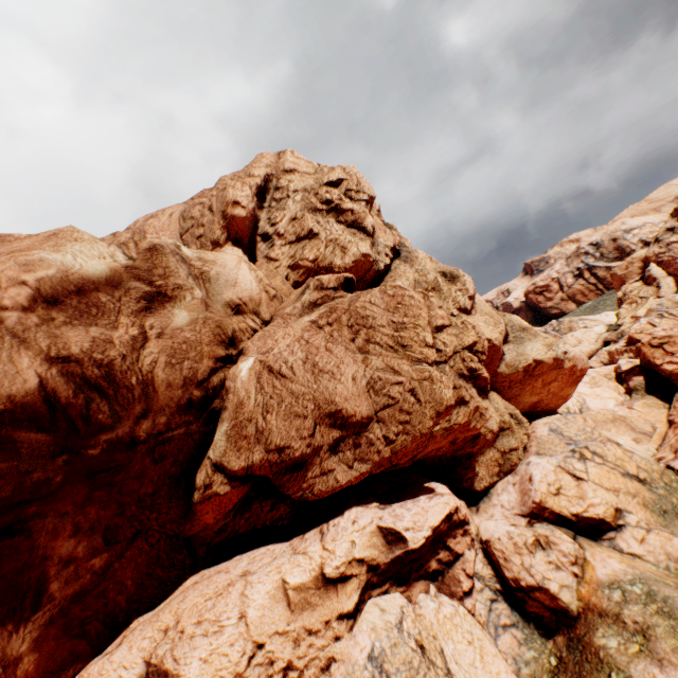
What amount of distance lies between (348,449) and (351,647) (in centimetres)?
645

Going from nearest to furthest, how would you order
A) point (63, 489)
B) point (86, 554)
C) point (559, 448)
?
point (63, 489)
point (86, 554)
point (559, 448)

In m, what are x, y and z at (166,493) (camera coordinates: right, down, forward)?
(-6.49, 5.81, 12.78)

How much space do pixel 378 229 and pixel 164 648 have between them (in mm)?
22661

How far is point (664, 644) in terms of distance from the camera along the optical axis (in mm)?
11289

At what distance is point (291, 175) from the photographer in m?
22.8

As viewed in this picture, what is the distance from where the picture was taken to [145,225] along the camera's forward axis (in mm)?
21859

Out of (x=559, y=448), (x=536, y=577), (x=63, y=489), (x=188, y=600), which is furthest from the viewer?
(x=559, y=448)

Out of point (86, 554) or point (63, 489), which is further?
point (86, 554)

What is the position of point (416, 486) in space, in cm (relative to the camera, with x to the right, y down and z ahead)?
(401, 762, 1747)

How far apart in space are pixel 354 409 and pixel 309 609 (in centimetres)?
692

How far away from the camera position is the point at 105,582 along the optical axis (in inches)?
434

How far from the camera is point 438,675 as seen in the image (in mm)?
11789

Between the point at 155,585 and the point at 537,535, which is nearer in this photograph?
the point at 155,585

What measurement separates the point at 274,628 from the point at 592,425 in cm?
2179

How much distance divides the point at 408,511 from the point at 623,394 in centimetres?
2333

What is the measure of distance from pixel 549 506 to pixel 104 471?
727 inches

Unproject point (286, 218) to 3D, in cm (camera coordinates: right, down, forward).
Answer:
(-326, -747, 2106)

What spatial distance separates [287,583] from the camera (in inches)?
459

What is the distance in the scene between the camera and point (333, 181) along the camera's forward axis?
22250mm

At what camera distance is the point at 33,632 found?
905 cm

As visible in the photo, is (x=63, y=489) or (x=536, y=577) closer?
(x=63, y=489)

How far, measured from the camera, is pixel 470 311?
786 inches
